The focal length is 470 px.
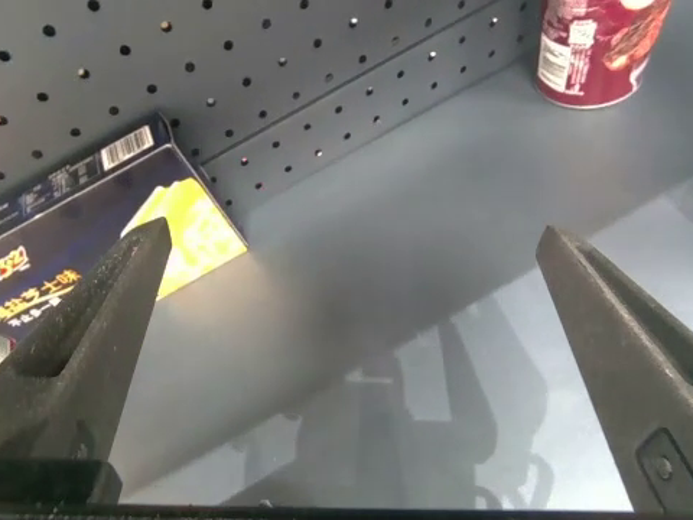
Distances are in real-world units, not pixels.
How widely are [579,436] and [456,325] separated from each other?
79mm

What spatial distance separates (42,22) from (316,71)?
0.506 feet

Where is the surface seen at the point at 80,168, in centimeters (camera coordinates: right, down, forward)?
(-14.9, -5.1, 25.7)

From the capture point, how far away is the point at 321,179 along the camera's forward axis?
359 millimetres

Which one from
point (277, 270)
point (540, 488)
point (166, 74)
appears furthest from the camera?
point (277, 270)

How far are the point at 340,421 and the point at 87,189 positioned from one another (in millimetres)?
183

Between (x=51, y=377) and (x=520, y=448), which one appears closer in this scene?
(x=51, y=377)

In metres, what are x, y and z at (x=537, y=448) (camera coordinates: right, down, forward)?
(0.090, 0.089, 0.228)

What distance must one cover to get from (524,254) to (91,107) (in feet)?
0.85

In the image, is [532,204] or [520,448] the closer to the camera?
[520,448]

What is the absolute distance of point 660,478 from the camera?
81 mm

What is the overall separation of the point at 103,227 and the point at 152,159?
51mm

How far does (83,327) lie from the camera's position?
3.32 inches

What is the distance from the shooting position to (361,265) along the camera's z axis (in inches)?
12.13

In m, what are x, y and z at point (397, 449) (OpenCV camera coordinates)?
(0.026, 0.096, 0.241)

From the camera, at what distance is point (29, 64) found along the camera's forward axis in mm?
227

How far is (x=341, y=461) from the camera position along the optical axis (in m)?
0.24

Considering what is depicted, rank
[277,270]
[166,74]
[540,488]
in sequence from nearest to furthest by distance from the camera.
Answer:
[540,488], [166,74], [277,270]

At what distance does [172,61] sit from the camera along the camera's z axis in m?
0.26

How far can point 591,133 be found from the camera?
0.33 m

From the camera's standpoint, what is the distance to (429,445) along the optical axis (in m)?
0.24

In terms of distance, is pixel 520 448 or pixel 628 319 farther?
pixel 520 448

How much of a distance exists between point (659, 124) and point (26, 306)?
0.41 m
